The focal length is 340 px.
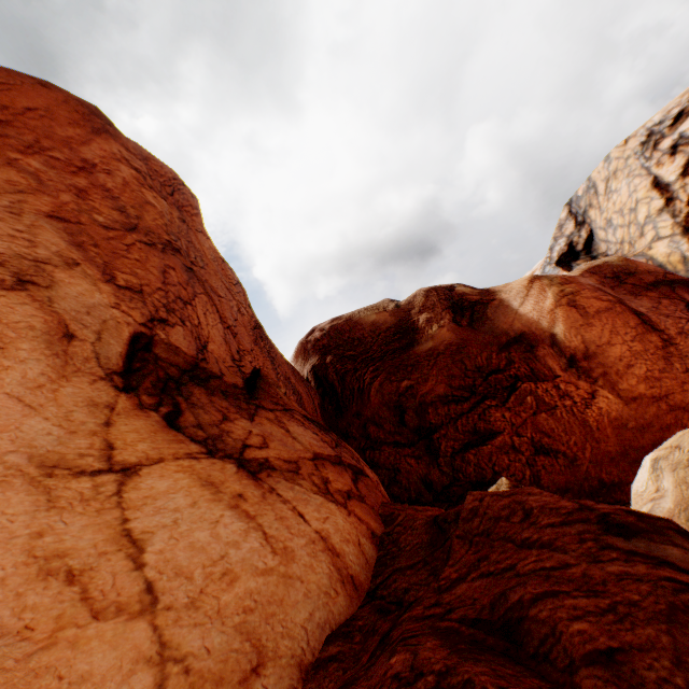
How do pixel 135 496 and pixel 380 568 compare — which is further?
pixel 380 568

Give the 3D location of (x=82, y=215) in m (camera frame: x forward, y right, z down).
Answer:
(6.88, -5.23, -2.57)

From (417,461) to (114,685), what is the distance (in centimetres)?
1340

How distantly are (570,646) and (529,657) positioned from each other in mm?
277

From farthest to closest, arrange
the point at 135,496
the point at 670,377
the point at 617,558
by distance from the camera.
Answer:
the point at 670,377, the point at 135,496, the point at 617,558

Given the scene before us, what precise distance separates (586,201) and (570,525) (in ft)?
106

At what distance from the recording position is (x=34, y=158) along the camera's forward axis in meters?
7.14

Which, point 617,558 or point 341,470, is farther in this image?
point 341,470

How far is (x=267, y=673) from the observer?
10.4ft

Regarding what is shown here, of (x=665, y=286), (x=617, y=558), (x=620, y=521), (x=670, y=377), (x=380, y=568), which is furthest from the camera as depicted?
(x=665, y=286)

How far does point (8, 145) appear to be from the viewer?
688cm

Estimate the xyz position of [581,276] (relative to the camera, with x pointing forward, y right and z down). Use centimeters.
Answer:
(1661, 1144, -330)

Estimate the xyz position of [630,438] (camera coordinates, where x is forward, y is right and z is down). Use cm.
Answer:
(1286, 1067, 352)

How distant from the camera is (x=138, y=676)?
2.72 metres

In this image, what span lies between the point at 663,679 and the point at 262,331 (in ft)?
42.0

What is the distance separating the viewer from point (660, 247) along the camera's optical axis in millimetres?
20203

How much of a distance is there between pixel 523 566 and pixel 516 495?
0.90 metres

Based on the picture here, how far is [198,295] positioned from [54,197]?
10.6ft

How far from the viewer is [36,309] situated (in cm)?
478

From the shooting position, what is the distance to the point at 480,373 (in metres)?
14.7

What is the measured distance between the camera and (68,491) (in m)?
3.55

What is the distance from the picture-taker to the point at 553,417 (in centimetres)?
1335

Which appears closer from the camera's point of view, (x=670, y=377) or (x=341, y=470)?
(x=341, y=470)
